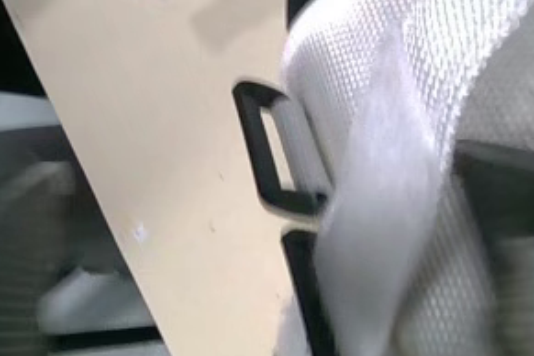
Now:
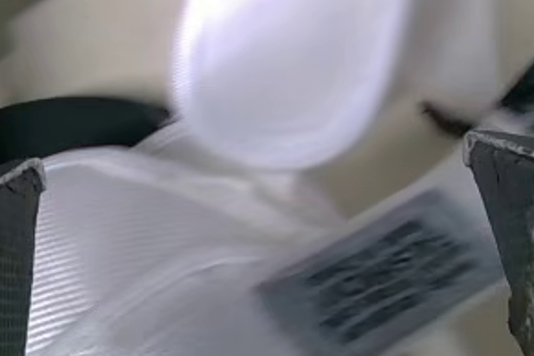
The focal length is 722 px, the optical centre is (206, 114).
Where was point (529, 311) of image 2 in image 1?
on the gripper
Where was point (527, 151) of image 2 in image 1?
on the gripper
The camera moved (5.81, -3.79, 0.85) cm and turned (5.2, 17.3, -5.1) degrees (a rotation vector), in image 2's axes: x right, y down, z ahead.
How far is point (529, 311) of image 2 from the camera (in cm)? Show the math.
Same point in image 1: it moves with the camera, so can't triangulate
Depth ≈ 8.7 cm
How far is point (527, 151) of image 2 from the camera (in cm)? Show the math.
Same point in image 1: it moves with the camera, so can't triangulate
Depth ≈ 8.7 cm
